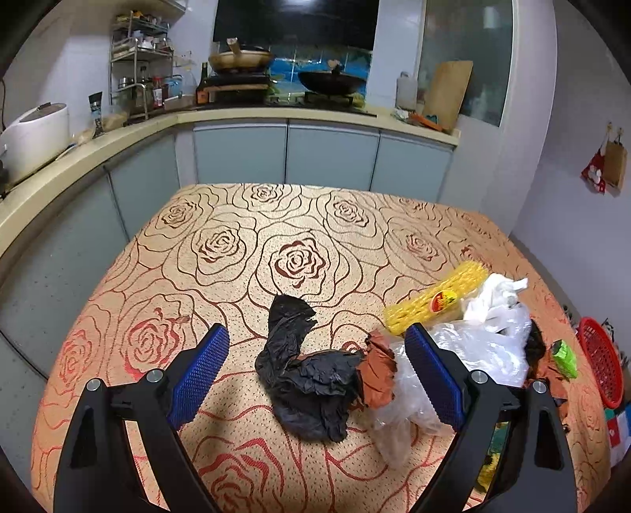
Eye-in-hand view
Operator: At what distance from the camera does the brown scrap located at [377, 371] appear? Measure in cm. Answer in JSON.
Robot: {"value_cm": 10.3}
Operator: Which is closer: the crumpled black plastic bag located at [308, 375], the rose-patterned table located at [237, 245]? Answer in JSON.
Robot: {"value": "crumpled black plastic bag"}
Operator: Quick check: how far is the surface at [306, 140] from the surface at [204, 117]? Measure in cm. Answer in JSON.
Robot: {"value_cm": 39.9}
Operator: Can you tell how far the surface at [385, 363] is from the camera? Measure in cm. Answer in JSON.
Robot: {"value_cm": 10.8}
